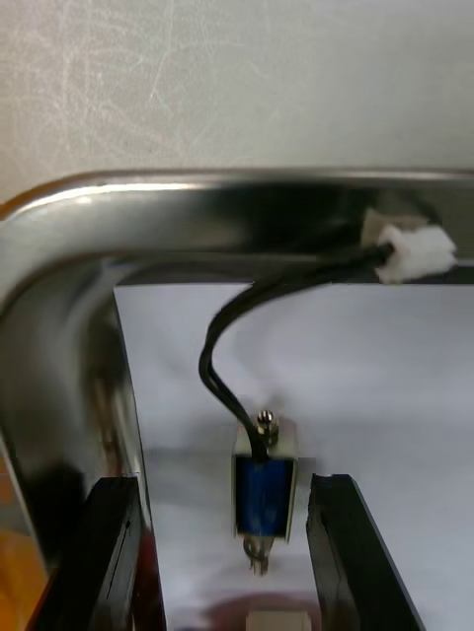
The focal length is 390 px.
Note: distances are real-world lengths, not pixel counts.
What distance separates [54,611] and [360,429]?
7.5cm

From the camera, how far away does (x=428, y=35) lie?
2.66 inches

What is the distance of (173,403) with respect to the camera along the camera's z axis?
101 millimetres

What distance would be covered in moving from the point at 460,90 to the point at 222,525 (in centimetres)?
12.5

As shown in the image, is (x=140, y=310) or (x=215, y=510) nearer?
(x=140, y=310)

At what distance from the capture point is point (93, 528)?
0.08 meters

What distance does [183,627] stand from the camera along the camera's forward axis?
14.1 cm

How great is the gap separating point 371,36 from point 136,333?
0.08 meters

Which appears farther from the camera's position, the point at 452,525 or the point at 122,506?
the point at 452,525

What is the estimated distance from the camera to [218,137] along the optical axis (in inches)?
3.02

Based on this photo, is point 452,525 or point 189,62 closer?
point 189,62

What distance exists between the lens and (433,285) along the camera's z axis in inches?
3.28

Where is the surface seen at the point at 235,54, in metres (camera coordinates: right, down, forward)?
(0.001, -0.046, 0.071)

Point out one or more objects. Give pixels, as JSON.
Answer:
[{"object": "metal tray", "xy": [247, 198]}, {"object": "black cable", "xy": [214, 328]}]

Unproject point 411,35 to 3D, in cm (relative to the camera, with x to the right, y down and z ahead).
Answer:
(3.2, -4.8, 6.8)

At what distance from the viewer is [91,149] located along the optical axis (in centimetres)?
7.9

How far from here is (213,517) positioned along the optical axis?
4.59 inches

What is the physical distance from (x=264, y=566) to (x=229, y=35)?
13.2cm
